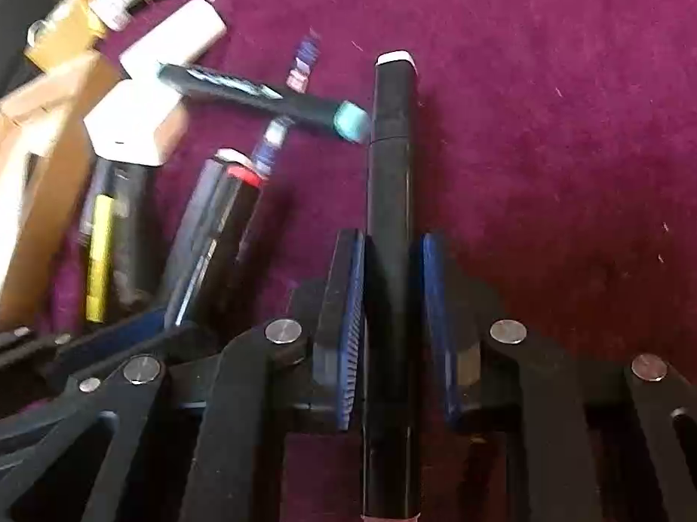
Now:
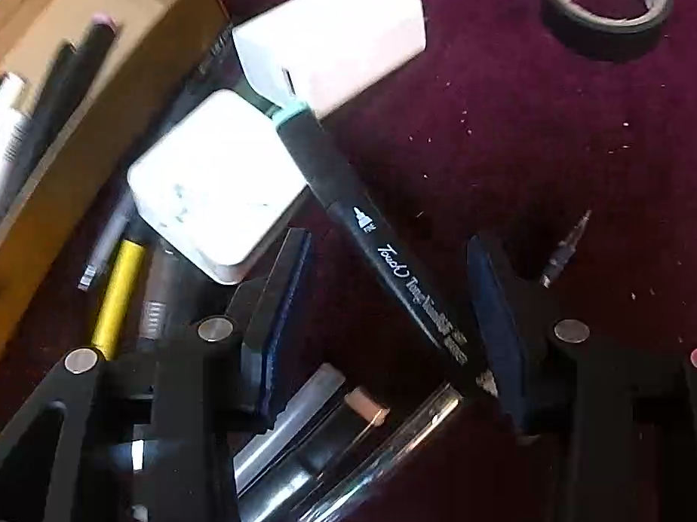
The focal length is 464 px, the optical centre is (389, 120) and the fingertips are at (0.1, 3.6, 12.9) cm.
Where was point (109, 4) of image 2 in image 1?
[50, 125]
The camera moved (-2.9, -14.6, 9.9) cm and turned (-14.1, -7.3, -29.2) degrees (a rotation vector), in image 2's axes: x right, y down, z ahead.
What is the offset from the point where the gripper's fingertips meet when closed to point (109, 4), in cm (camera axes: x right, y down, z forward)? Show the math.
Match in image 1: (50, 125)
Lens distortion: too large to triangulate
Estimated depth ~ 25.2 cm
Right of the camera ~ -17.9 cm
Down from the camera ~ -7.4 cm
Offset = (right, down, depth) - fingertips = (-17.9, -7.4, 25.2) - (0.1, 3.6, 12.9) = (-18.0, -11.0, 12.3) cm
Between the fingers? no
